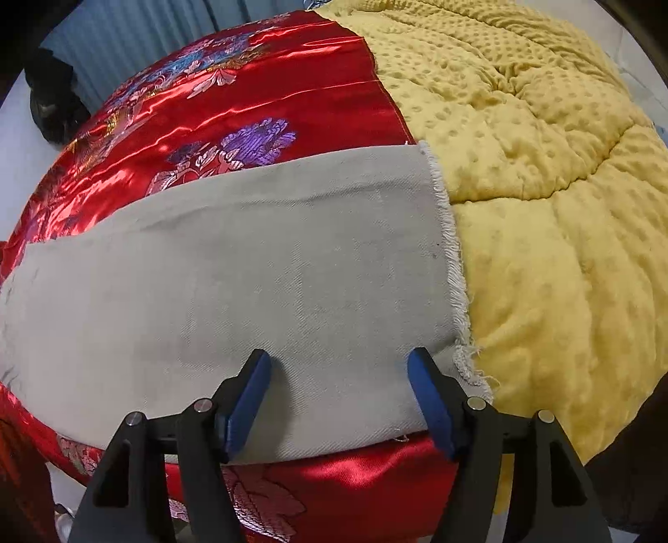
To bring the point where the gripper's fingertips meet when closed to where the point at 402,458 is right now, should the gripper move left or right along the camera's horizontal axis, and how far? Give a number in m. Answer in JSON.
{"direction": "right", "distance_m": 0.028}

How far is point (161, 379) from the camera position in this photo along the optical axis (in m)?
0.112

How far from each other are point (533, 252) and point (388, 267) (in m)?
0.103

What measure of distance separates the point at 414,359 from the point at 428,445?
0.043m

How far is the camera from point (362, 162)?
0.146 m

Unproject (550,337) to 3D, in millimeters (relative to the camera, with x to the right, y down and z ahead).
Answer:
(116, 28, 103)

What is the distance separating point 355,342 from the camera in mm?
112

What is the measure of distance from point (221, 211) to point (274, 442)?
133mm

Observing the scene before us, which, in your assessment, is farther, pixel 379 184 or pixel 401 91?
pixel 401 91

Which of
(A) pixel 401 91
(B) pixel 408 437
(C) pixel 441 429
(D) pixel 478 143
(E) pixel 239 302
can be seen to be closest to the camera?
(C) pixel 441 429

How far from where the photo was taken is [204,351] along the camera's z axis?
117 mm

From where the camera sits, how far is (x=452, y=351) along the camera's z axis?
105 millimetres

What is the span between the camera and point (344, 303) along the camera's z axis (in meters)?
0.119

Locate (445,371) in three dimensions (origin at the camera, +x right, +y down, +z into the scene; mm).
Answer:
(47, 37, 102)

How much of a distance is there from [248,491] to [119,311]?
13.8 cm

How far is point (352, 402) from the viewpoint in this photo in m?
0.103

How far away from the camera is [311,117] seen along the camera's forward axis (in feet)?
0.665

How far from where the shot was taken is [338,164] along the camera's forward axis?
147 millimetres

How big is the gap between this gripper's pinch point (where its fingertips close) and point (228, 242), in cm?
8.8

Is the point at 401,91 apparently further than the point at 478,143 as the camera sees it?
Yes

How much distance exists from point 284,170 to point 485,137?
0.607ft

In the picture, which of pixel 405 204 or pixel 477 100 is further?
pixel 477 100

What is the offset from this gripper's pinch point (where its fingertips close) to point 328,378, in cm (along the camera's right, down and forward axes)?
(-0.5, 0.4, -2.1)

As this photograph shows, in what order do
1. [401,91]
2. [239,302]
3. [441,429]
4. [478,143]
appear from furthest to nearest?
[401,91], [478,143], [239,302], [441,429]

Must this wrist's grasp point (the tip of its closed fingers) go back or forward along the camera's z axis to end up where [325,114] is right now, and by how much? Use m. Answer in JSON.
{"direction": "forward", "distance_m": 0.074}

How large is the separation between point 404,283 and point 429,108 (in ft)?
0.699

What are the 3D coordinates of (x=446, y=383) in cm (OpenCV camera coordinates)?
(3.9, 3.4, 8.1)
